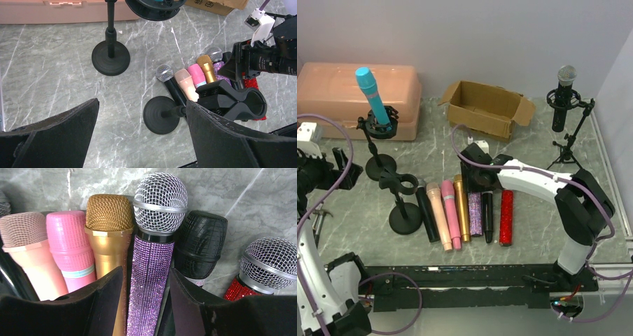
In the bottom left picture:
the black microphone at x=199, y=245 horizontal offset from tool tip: 2.0 inches to the right.
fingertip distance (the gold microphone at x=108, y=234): 1.9 inches.
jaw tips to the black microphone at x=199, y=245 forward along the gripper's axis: 0.5 inches.
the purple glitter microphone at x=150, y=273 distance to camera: 6.0 inches.
